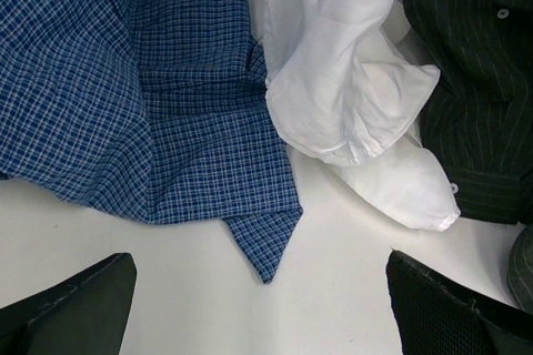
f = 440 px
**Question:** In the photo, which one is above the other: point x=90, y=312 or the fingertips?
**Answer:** The fingertips

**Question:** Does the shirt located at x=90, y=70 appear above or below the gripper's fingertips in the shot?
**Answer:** Above

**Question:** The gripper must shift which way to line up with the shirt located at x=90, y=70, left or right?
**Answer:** Left

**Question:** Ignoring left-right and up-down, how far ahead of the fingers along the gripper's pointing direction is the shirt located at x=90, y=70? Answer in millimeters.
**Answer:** 223 mm

